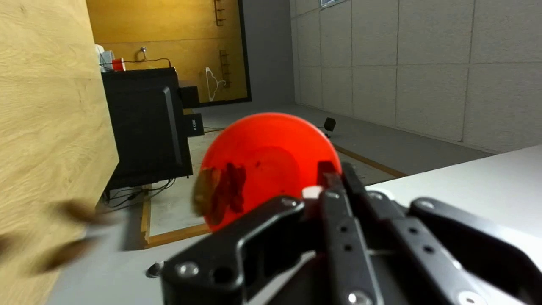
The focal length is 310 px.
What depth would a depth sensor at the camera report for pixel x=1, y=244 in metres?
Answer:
0.298 meters, roughly.
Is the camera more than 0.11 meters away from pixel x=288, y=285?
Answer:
No.
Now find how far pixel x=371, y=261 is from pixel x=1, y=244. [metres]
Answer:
Roughly 0.358 meters in a straight line.
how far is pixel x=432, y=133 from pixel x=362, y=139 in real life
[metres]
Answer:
roughly 0.473 meters
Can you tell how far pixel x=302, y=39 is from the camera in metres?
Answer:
I'd estimate 3.512 meters.
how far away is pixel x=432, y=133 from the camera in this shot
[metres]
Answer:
Depth: 2.115 meters.
